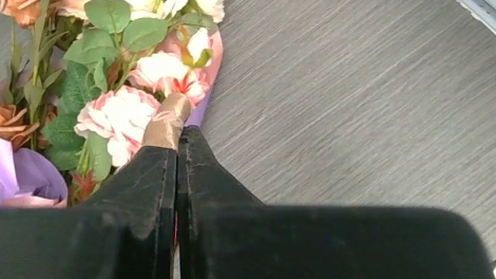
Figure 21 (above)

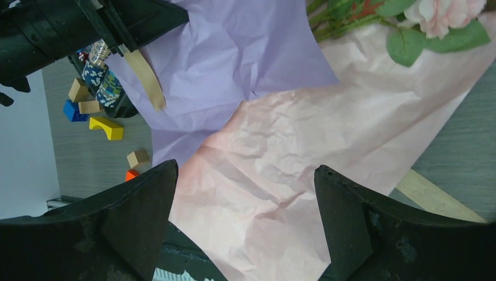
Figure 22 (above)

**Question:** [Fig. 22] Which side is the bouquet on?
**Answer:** right

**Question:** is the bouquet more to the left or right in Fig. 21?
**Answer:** left

